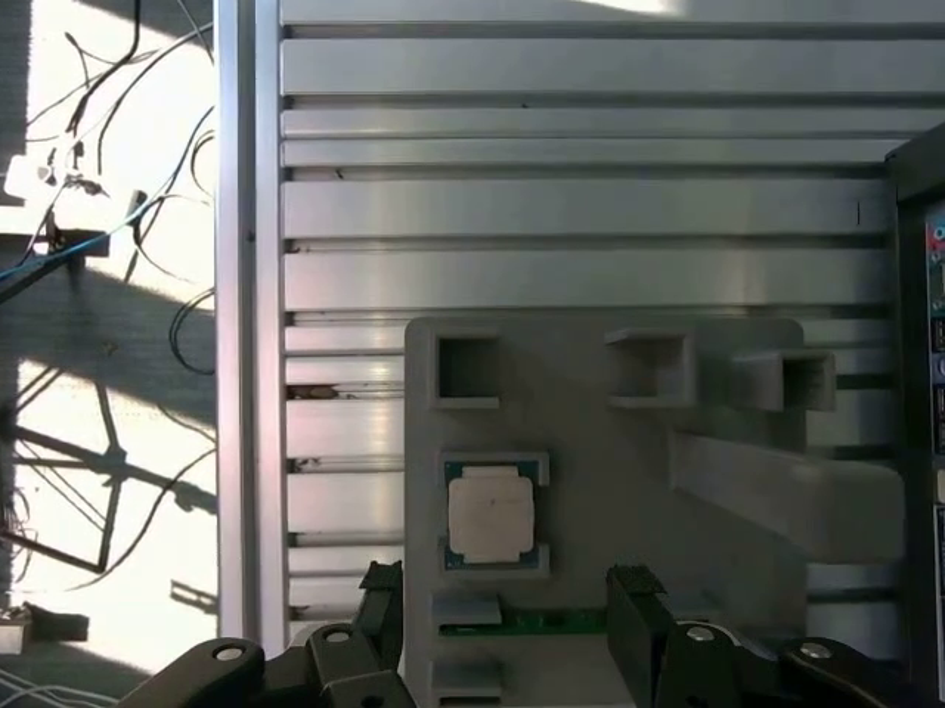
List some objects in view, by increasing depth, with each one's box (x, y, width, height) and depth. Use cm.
black electronic device: [886, 125, 59, 574]; 29.3 cm
green RAM module: [440, 608, 167, 29]; 29.4 cm

